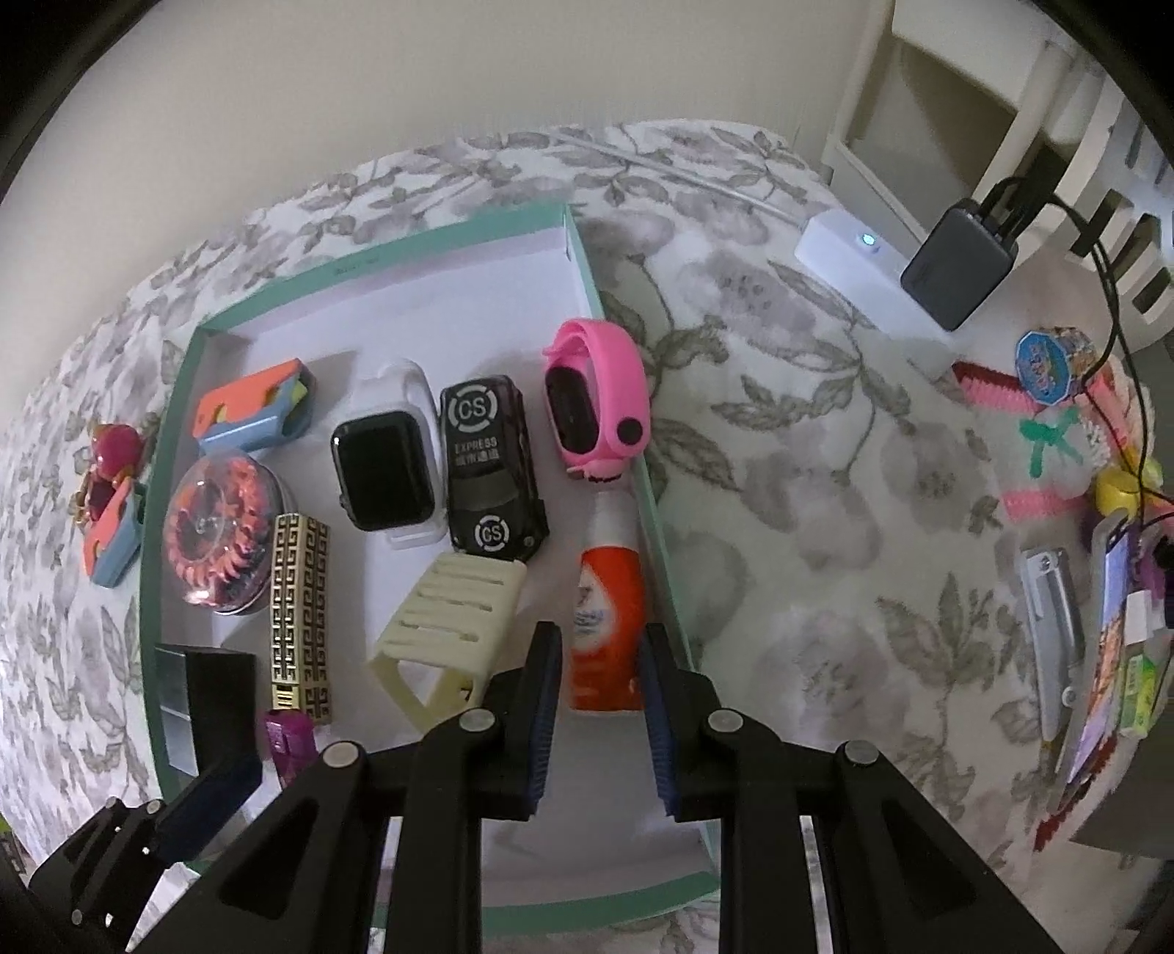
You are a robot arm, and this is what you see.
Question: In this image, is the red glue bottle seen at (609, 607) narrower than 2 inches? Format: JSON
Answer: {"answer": true}

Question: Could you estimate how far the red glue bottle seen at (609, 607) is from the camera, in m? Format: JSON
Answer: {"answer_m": 0.132}

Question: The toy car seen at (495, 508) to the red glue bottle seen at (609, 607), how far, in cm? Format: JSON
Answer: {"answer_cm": 5.1}

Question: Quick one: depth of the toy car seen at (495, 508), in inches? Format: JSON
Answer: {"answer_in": 5.8}

